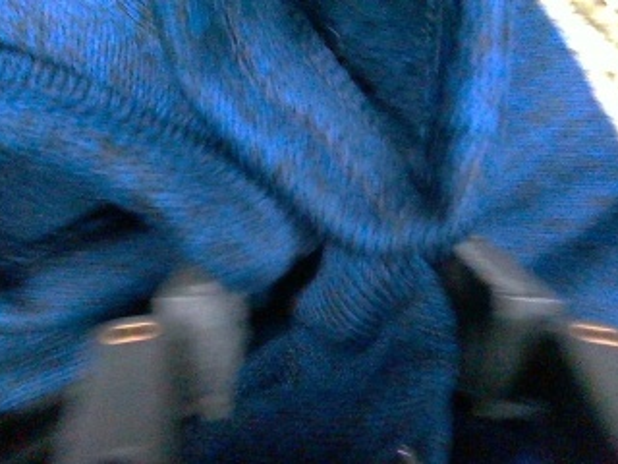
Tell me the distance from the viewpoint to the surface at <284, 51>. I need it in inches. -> around 3.2 inches
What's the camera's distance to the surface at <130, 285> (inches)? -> around 3.3 inches
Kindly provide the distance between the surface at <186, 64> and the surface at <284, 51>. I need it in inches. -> around 0.7 inches
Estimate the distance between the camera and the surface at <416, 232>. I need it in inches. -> around 3.2 inches
